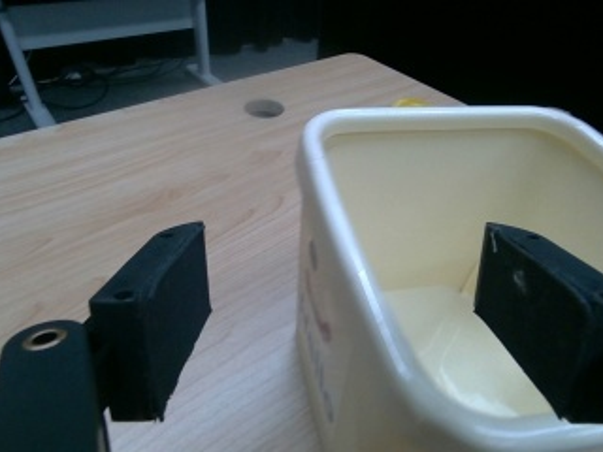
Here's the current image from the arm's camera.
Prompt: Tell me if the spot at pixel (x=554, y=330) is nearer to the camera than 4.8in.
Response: Yes

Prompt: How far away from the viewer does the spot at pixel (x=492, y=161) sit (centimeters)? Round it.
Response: It's roughly 24cm from the lens.

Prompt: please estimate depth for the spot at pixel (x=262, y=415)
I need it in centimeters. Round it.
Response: Approximately 24cm.

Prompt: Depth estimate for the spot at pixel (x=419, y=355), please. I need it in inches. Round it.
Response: Estimated at 11in.

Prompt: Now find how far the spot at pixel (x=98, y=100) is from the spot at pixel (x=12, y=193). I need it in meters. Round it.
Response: 1.55m or so.

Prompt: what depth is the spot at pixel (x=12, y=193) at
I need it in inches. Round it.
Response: Roughly 14in from the viewpoint.

